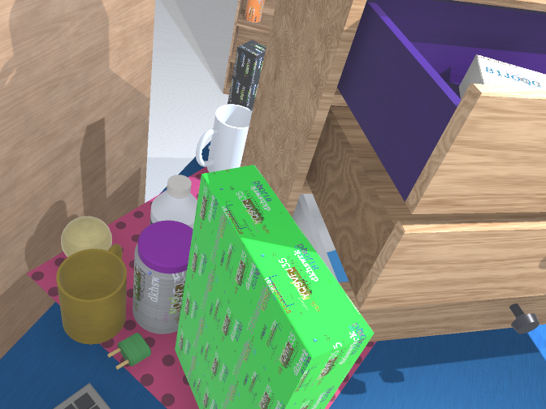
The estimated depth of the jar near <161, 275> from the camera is 548 millimeters.
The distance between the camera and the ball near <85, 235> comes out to 641 millimeters.
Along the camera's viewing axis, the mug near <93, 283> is 635 millimeters out.
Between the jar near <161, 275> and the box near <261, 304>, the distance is 214 millimeters.
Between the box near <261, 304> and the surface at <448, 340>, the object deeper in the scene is the surface at <448, 340>.
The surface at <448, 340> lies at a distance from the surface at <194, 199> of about 420 millimeters.
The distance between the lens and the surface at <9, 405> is 531 millimeters.
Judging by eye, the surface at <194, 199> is 647 millimeters from the camera.
